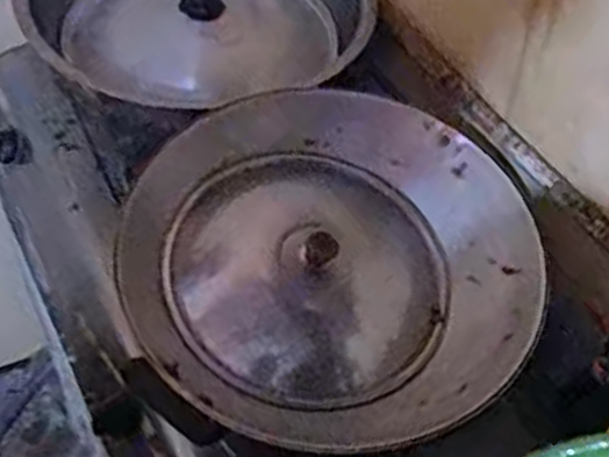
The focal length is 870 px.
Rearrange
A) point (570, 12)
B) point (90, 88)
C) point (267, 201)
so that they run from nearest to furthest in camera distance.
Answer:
point (570, 12), point (267, 201), point (90, 88)

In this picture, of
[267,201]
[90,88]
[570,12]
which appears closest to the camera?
[570,12]

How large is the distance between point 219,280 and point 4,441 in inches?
33.89

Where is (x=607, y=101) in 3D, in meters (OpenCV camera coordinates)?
(0.276, -0.116, 0.776)

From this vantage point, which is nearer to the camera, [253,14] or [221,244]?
[221,244]

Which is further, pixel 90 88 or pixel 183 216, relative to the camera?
pixel 90 88

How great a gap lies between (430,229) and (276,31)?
35.6 cm

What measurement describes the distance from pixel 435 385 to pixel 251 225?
0.235 metres

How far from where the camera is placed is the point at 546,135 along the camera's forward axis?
2.841 feet

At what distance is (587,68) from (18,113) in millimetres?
689

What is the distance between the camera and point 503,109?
911mm

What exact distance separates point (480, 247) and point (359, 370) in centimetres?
16.8

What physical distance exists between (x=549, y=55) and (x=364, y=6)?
0.335 m

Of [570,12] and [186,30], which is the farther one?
[186,30]

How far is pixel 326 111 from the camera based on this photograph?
35.63 inches

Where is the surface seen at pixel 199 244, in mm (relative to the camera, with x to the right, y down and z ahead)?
(-99, 15, 835)

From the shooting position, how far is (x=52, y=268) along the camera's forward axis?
1107 mm

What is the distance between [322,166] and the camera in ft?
2.940

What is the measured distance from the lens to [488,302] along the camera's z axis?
2.633 feet

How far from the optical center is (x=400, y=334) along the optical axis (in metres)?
0.840

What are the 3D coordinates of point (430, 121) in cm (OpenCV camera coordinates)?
(12.9, -11.0, 88.6)

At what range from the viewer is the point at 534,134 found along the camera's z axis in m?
0.885

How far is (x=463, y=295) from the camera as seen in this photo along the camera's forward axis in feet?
2.710
